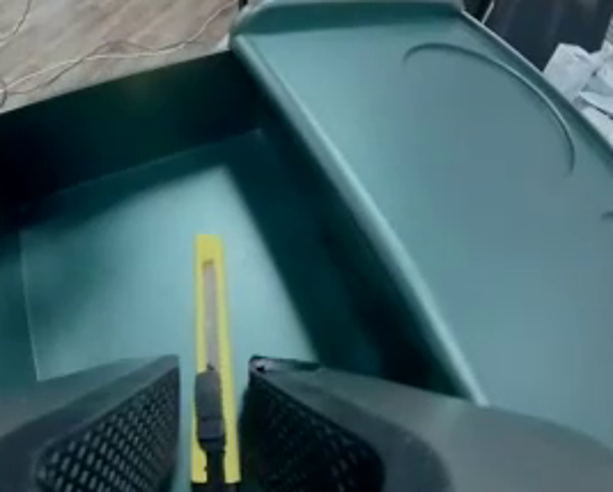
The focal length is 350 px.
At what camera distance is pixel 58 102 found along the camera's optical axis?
0.334ft

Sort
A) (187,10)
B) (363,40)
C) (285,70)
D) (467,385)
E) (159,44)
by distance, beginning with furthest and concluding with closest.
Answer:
(187,10) → (159,44) → (363,40) → (285,70) → (467,385)

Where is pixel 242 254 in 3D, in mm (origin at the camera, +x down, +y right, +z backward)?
(4, -27, -149)

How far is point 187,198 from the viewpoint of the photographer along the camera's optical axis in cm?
15.4

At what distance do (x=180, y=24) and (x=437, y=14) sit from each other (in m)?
1.880

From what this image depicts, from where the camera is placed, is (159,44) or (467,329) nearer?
(467,329)

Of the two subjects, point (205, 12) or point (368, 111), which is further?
point (205, 12)

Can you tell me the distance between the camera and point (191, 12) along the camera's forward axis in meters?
1.609

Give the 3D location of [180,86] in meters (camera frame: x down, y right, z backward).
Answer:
(-0.068, -0.052, -0.129)

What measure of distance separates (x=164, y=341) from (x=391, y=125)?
117mm

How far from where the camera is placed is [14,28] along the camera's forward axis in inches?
49.95

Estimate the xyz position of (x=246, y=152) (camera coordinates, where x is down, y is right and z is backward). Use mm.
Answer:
(-48, -30, -173)

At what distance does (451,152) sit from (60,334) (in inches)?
6.43

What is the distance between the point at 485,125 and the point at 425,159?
0.135 feet

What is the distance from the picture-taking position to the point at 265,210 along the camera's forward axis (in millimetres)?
161

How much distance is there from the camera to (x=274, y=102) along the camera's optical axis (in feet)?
0.385

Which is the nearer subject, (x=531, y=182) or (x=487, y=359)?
(x=487, y=359)

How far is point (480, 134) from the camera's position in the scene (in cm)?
13.0

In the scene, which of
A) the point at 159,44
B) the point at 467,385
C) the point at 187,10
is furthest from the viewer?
the point at 187,10

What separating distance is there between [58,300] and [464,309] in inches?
5.74

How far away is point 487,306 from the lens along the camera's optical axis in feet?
0.316

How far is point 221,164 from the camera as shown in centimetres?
16.7

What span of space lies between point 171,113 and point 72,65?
1673 mm
